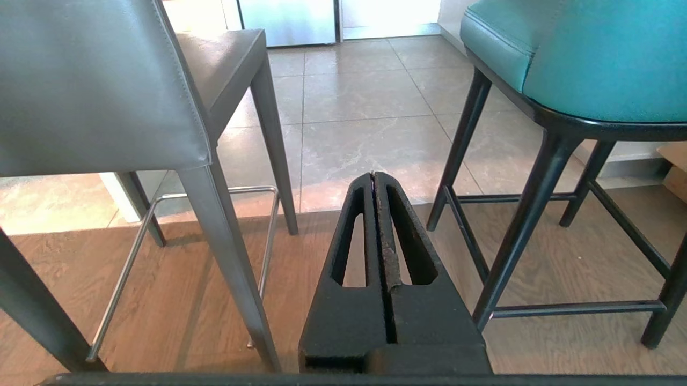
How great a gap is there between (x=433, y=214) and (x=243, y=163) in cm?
73.7

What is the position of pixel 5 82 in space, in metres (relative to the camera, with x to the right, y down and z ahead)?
(-0.302, -0.101, 0.303)

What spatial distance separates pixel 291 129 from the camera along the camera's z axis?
149.6 centimetres

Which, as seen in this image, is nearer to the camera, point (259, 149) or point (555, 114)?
point (555, 114)

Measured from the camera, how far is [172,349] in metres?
0.761

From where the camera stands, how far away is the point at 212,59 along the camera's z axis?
1.701 ft

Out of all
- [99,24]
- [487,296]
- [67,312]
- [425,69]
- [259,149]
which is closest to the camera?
[99,24]

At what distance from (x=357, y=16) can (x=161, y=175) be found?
5.749 feet

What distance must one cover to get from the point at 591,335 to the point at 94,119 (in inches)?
38.44

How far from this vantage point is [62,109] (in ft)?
1.055

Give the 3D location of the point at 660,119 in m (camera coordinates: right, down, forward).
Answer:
(0.363, -0.087, 0.391)

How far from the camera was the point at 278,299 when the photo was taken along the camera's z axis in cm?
85.3

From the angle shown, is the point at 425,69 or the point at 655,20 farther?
the point at 425,69

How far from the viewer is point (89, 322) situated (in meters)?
0.817

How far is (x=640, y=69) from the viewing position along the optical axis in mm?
352

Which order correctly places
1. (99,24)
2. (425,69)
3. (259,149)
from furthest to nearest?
(425,69), (259,149), (99,24)

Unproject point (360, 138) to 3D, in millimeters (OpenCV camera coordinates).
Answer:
(62, -237, 1423)

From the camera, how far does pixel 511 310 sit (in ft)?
2.197

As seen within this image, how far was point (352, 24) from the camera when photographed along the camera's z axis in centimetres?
235.8

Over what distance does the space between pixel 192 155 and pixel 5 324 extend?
876mm

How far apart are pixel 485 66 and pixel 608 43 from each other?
0.225 meters

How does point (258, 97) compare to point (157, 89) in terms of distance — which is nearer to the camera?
point (157, 89)

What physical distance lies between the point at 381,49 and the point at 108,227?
1.879 m
